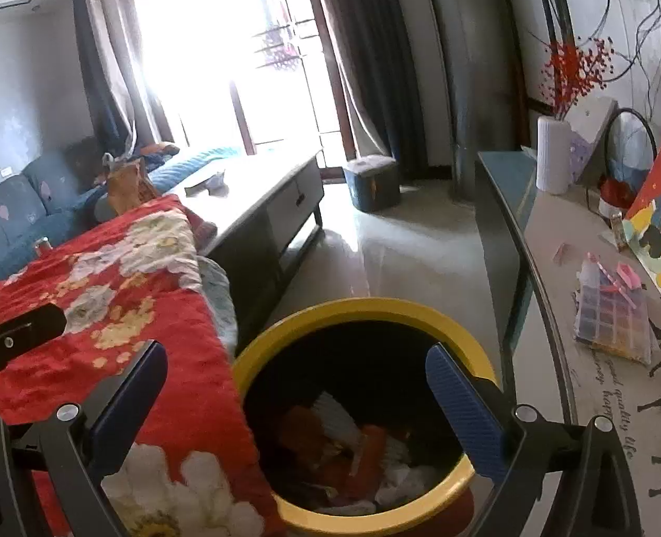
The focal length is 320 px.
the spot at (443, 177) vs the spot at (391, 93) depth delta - 0.32 m
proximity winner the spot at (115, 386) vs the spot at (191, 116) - the spot at (115, 386)
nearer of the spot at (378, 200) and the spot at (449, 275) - the spot at (449, 275)
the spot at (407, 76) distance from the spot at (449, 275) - 1.18 m
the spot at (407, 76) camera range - 1.57 m
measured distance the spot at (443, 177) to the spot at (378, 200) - 0.55 m
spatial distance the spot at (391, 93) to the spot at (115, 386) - 1.89 m
